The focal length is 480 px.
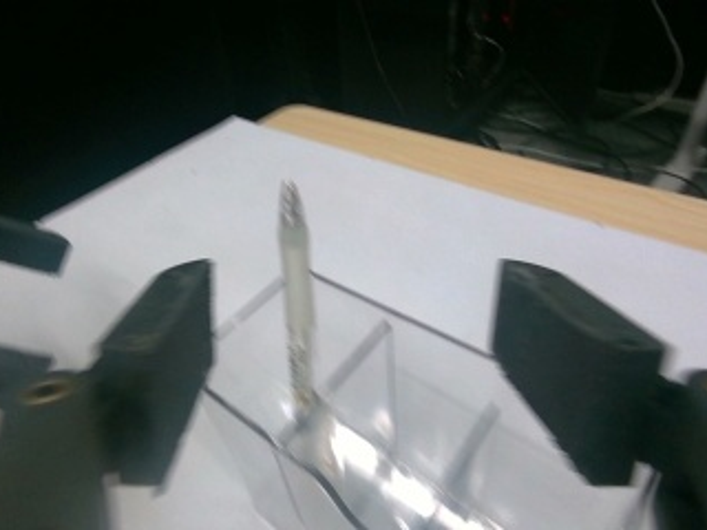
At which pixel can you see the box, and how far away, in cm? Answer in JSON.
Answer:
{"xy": [374, 440], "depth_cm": 24.1}

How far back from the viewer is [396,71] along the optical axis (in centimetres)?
144.8

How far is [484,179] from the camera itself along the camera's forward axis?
444 millimetres

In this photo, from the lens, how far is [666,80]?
170.0 centimetres

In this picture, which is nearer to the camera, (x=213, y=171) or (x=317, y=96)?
(x=213, y=171)

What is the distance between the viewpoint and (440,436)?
0.241m

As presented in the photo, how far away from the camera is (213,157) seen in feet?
1.609

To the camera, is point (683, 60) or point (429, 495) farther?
point (683, 60)

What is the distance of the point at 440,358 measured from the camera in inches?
10.85

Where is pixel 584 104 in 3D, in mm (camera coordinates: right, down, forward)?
(723, -506, 1577)

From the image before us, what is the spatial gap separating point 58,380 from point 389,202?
349mm

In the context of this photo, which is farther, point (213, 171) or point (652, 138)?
point (652, 138)

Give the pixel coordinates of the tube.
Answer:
(297,299)

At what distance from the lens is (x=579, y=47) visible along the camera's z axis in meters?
1.497

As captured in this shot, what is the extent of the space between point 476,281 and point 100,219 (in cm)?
33.1

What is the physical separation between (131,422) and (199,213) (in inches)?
14.54

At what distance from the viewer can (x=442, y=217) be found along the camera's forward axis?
37.6 cm

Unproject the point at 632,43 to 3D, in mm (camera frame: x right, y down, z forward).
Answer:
(910, -728, 1649)

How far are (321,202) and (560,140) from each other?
58.50 inches
